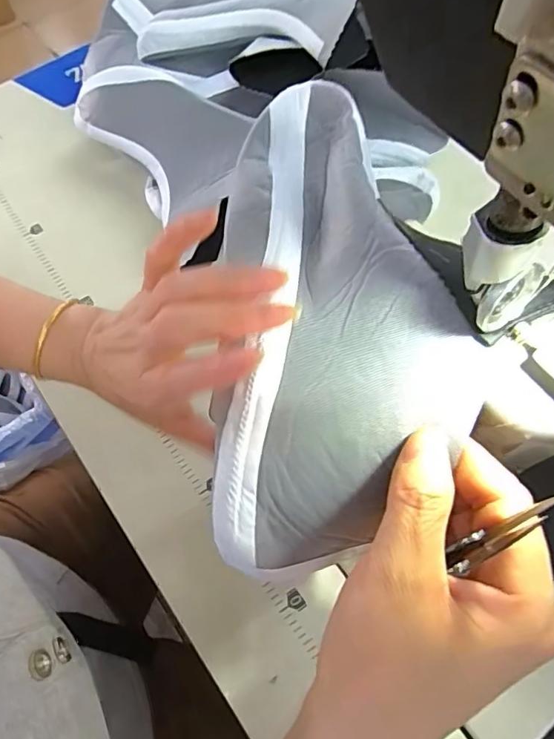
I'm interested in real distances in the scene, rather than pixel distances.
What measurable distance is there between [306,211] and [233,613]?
257 millimetres

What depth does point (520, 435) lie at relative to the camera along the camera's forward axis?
202 millimetres

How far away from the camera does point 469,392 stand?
0.678 feet

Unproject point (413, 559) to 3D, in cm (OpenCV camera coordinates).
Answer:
(4.5, 6.6, 16.9)

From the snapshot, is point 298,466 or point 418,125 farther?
point 418,125

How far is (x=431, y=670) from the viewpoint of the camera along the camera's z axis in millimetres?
155

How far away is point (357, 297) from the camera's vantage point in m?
0.24

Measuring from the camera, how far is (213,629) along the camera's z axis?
1.026ft

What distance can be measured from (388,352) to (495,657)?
0.12 m

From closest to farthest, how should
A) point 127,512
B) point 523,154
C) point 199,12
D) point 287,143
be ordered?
point 523,154, point 287,143, point 127,512, point 199,12

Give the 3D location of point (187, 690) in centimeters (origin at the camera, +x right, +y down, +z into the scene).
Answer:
(-8.3, 29.6, 41.3)

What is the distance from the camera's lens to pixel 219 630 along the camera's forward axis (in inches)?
12.33

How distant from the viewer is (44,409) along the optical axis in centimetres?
52.7

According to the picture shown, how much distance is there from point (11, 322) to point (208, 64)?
313mm

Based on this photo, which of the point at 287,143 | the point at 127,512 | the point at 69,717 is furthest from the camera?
the point at 127,512

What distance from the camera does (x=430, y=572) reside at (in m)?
0.17

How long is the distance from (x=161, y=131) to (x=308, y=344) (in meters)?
0.28

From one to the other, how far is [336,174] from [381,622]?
0.21 m

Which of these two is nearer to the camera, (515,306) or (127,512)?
(515,306)

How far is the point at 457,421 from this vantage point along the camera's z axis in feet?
0.67

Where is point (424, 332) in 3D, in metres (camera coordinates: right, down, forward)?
(0.059, -0.014, 0.218)

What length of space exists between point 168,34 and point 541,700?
22.30 inches

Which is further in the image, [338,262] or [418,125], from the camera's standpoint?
[418,125]
